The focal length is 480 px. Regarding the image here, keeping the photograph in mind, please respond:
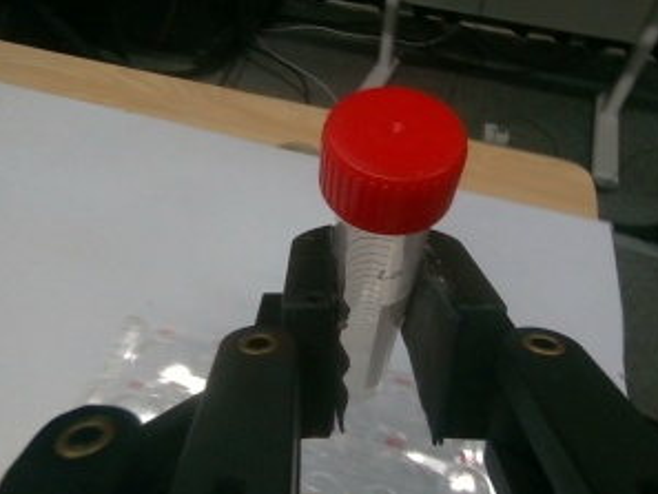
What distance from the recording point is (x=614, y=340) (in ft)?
0.92

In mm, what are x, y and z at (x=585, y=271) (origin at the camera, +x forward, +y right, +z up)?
(314, 167, -16)

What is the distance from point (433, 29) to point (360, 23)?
0.30 m

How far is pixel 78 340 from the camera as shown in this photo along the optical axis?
27.1 cm

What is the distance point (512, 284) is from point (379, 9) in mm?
2022

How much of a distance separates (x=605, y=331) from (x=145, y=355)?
265 mm

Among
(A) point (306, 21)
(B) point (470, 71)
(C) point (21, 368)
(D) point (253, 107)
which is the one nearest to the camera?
(C) point (21, 368)

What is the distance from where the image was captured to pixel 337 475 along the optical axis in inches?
8.49

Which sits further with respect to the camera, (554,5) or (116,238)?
(554,5)

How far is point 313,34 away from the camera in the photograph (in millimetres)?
1926

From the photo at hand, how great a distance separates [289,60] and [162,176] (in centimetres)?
154.3

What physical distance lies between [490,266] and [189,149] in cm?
24.8

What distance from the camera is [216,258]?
31.3cm

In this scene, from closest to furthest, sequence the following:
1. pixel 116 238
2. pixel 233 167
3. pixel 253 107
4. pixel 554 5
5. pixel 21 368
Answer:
pixel 21 368 < pixel 116 238 < pixel 233 167 < pixel 253 107 < pixel 554 5

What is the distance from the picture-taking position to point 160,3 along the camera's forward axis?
1422 mm

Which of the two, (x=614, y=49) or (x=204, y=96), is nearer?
(x=204, y=96)

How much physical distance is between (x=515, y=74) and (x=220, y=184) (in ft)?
5.50

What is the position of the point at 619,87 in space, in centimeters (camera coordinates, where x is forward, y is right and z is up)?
(144.0, 87.1, 48.0)

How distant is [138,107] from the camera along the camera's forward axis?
0.46 meters

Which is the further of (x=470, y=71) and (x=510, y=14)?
(x=470, y=71)

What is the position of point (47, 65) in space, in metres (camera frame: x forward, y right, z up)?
(0.512, -0.304, 0.197)

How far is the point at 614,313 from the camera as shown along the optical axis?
291 mm

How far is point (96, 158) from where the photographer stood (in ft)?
1.24
